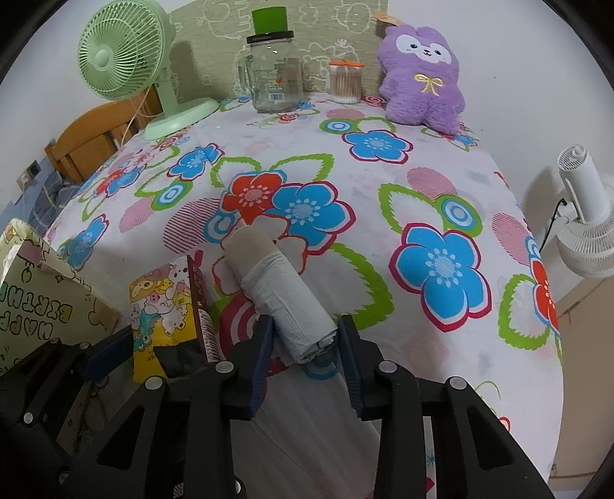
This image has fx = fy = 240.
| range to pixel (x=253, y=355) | 8.5 cm |
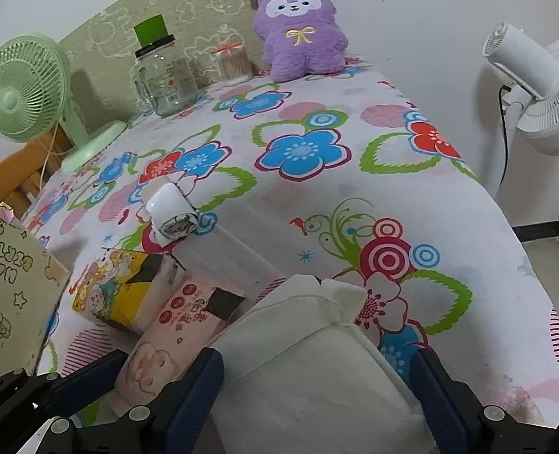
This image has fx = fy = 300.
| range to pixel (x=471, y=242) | 14.1 cm |
